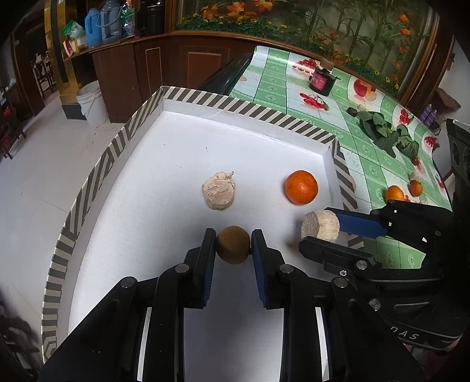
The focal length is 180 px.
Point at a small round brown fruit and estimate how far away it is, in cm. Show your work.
Position in the image: (233, 244)
Opposite edges: (232, 225), (233, 264)
Apparent span = √((233 - 232)² + (264 - 225)²) = 39 px
Actual span ≈ 2.6 cm
Depth = focal length · actual span / apparent span = 180 · 2.6 / 39 = 12.0 cm
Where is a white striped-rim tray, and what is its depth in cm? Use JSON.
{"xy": [188, 97], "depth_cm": 18.7}
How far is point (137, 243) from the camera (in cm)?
12.3
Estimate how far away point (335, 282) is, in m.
0.066
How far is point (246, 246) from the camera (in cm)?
11.2
